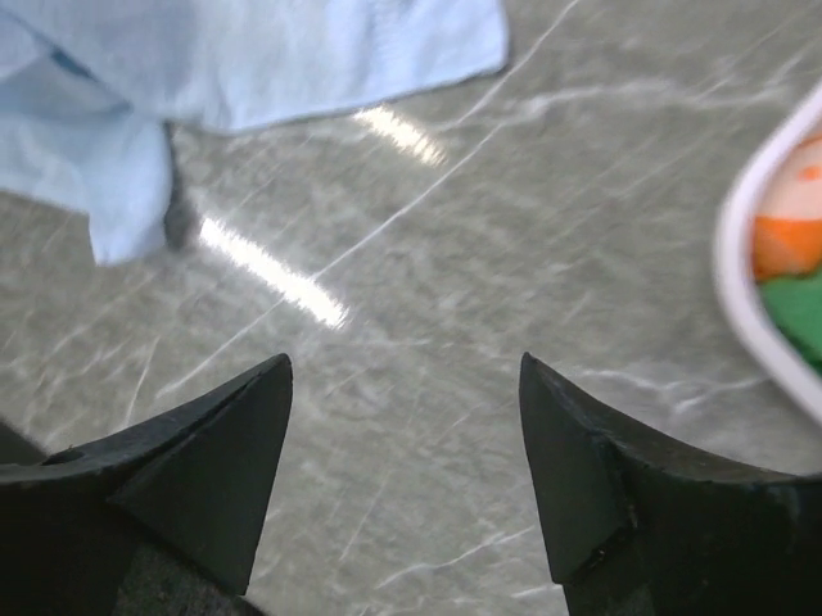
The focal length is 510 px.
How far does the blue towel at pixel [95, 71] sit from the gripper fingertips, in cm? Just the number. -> 34
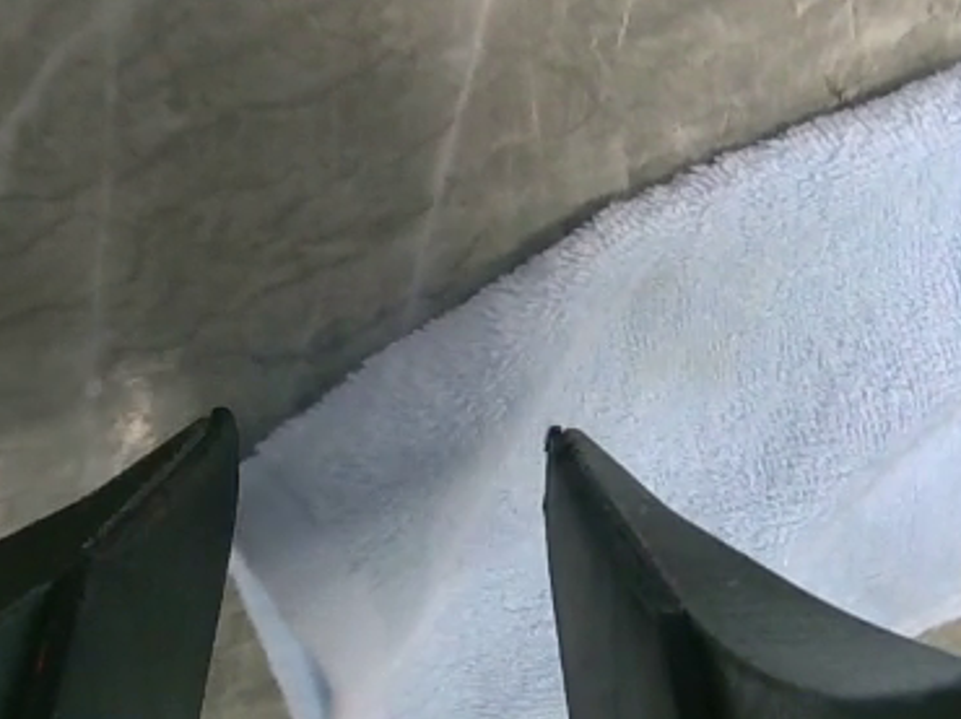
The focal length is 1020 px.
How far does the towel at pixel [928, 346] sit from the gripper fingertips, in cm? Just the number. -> 12
